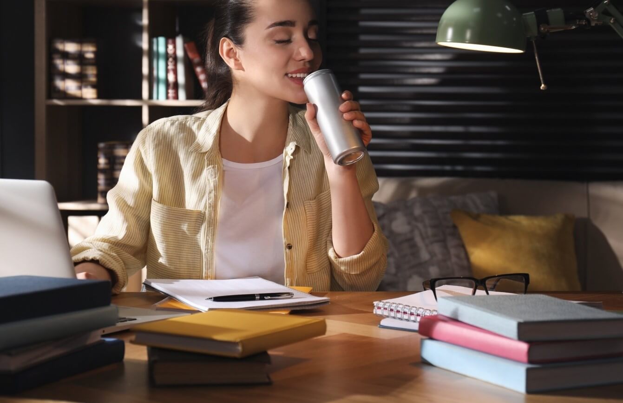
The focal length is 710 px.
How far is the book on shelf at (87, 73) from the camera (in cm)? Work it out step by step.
Edges: (88, 41), (89, 98)
Actual span ≈ 25.6 cm
Span in the image = √((89 - 88)² + (98 - 41)²) = 57 px
Depth = focal length × actual span / span in the image = 710 × 25.6 / 57 = 318.9 cm
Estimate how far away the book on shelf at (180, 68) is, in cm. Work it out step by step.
Edges: (179, 34), (182, 101)
Actual span ≈ 28.9 cm
Span in the image = √((182 - 179)² + (101 - 34)²) = 67 px
Depth = focal length × actual span / span in the image = 710 × 28.9 / 67 = 306.3 cm
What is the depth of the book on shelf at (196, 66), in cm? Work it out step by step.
Edges: (186, 41), (206, 90)
Actual span ≈ 23.3 cm
Span in the image = √((206 - 186)² + (90 - 41)²) = 53 px
Depth = focal length × actual span / span in the image = 710 × 23.3 / 53 = 312.1 cm
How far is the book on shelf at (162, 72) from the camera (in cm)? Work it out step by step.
Edges: (162, 36), (162, 100)
Actual span ≈ 27.8 cm
Span in the image = 100 - 36 = 64 px
Depth = focal length × actual span / span in the image = 710 × 27.8 / 64 = 308.4 cm
